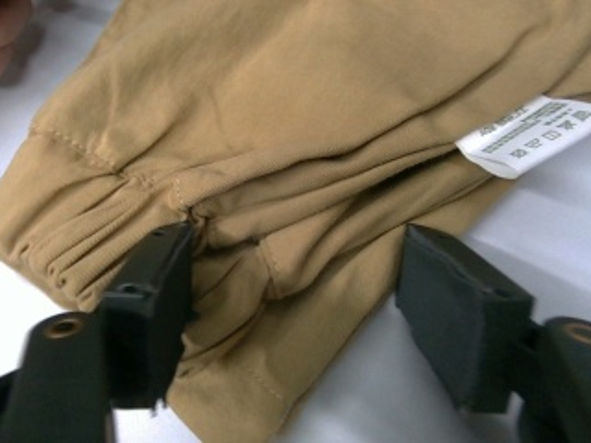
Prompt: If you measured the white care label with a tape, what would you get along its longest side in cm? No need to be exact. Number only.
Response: 2

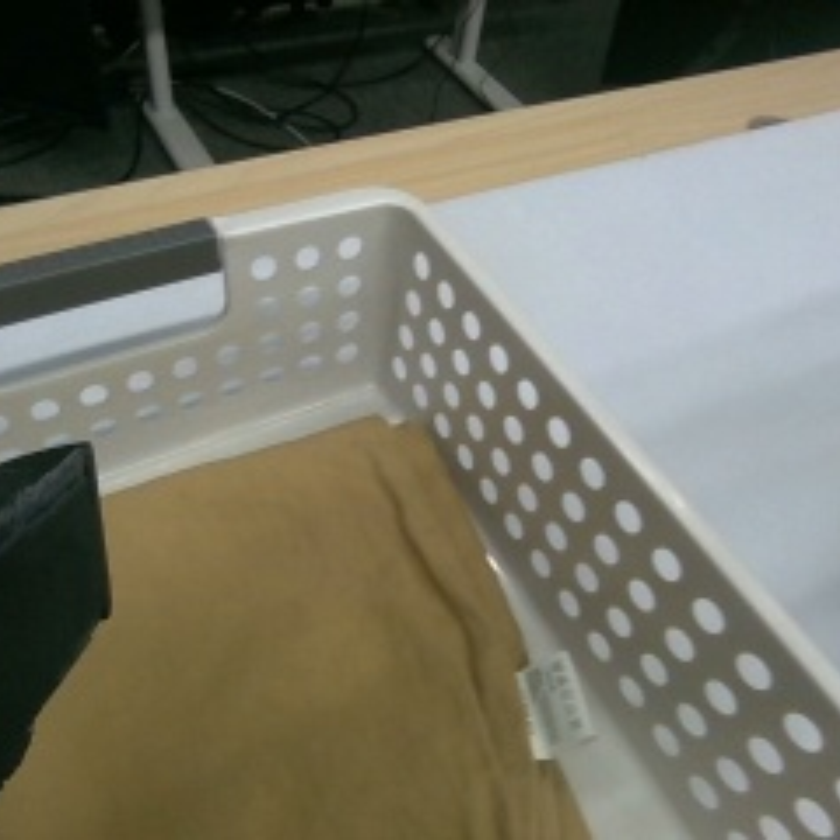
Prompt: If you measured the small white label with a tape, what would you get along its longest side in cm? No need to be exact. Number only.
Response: 2

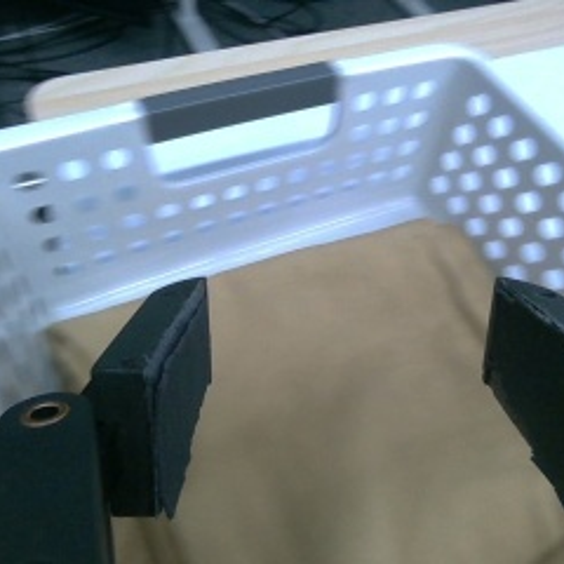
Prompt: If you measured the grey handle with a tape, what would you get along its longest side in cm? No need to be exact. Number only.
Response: 7

